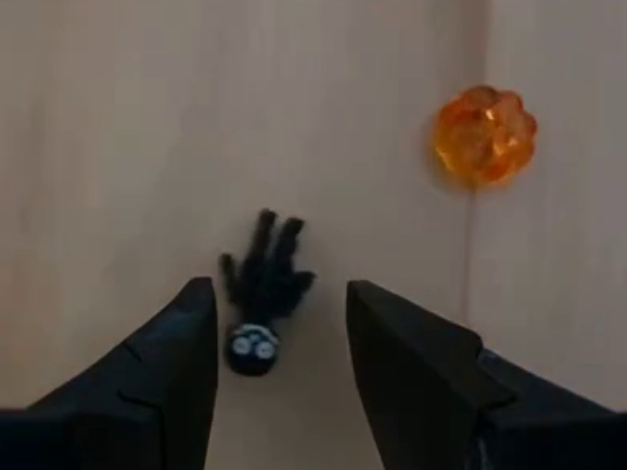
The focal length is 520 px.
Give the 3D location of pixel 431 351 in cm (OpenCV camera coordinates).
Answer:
(1.6, 1.7, 7.7)

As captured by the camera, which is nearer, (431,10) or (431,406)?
(431,406)

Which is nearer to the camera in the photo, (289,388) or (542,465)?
(542,465)

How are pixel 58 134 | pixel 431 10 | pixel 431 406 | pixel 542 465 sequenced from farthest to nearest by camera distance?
pixel 431 10
pixel 58 134
pixel 431 406
pixel 542 465

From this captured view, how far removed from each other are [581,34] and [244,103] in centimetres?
9.2

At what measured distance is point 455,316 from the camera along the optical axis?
128 mm

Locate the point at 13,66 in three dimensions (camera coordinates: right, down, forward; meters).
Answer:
(-0.072, -0.041, 0.117)

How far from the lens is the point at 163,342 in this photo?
7.5 cm

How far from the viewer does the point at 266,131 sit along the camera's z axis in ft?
0.413

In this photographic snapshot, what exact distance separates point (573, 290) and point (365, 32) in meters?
0.081

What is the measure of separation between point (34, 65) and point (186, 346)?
0.287 ft

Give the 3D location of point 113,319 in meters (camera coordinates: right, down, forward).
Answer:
(-0.045, 0.019, 0.113)

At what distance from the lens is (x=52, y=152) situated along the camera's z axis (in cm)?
11.6

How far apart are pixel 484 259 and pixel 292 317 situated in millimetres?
49

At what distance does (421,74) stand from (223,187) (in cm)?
5.8

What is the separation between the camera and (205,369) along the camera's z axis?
8.4cm

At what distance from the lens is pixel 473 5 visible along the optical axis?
0.141m

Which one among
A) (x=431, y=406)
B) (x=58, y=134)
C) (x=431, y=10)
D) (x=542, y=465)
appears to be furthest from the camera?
(x=431, y=10)

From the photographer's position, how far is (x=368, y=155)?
0.426 ft

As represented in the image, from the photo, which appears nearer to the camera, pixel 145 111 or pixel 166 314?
pixel 166 314

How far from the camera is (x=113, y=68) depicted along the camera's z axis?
12.1 cm

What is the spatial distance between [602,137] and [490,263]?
46 mm

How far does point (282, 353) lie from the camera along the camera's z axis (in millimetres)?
119
